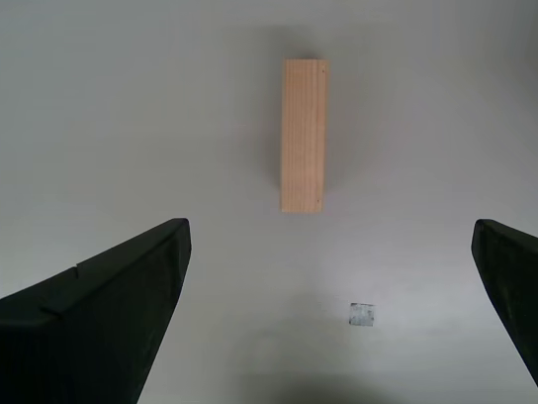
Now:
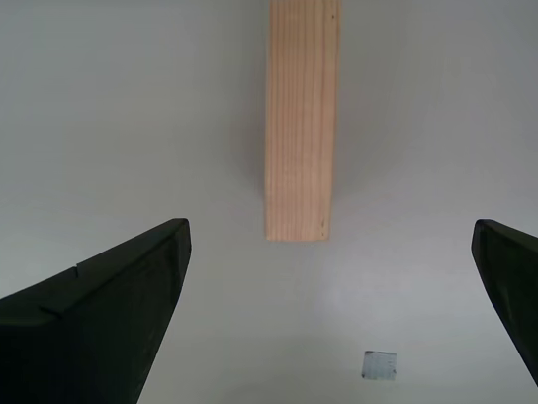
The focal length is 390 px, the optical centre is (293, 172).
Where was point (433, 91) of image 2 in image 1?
[393, 115]
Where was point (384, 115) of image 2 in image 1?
[360, 131]
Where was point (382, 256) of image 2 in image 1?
[361, 231]
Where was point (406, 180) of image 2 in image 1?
[377, 177]
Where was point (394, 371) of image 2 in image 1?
[372, 319]
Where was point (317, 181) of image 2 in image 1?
[314, 173]
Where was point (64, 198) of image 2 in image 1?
[136, 191]
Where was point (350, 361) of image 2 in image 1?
[340, 311]
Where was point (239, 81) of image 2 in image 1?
[261, 109]
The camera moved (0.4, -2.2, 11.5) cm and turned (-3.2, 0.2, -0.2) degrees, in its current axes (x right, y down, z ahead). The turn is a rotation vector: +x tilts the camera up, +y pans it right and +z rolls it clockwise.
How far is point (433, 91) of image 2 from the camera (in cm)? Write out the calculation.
Same point in image 1: (393, 115)
Lens distortion: small
With the camera's turn undone = (393, 115) rotated by (3.2, -0.2, 0.2) degrees = (393, 93)
Parallax in x = 393 - 433 = -40 px
Pixels from centre = 393 - 293 = 100 px
Depth = (focal length * move right - pixels from centre * move ahead) / parallax = (390 * 0.4 - 100 * 11.5) / (-40) = (156 - 1150) / (-40) = -994 / (-40) = 24.9 cm
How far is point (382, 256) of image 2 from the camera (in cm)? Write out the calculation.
Same point in image 1: (361, 231)
Lens distortion: small
With the camera's turn undone = (361, 231) rotated by (3.2, -0.2, 0.2) degrees = (359, 209)
Parallax in y = 209 - 256 = -47 px
Pixels from centre = 209 - 172 = 37 px
Depth = (focal length * move down - pixels from centre * move ahead) / parallax = (390 * (-2.2) - 37 * 11.5) / (-47) = (-858 - 425.5) / (-47) = -1283.5 / (-47) = 27.3 cm
